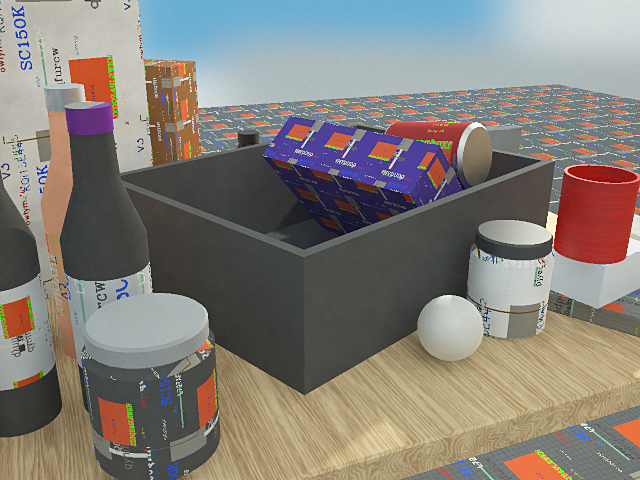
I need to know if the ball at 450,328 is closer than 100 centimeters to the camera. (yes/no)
Yes

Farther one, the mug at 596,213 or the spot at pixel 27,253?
The mug at 596,213

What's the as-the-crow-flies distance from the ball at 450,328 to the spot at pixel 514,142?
About 296.1 centimeters

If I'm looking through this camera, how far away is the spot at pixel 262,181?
About 83.3 centimeters

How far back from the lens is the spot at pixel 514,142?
About 332.5 centimeters

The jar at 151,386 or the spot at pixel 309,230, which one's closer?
The jar at 151,386

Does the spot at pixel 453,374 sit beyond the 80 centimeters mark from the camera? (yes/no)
No

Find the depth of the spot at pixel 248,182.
About 81.6 centimeters

